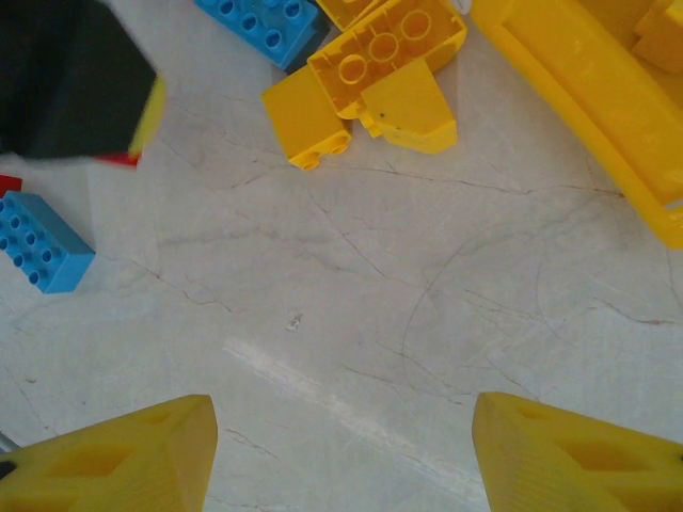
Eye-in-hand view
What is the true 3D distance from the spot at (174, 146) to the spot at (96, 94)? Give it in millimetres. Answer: 100 mm
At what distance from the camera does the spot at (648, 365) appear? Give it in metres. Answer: 0.171 m
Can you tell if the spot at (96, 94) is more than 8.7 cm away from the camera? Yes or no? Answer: Yes
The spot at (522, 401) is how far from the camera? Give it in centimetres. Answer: 8.4 cm
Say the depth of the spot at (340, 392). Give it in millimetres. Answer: 210 mm
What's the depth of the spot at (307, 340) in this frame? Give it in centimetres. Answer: 21.6 cm
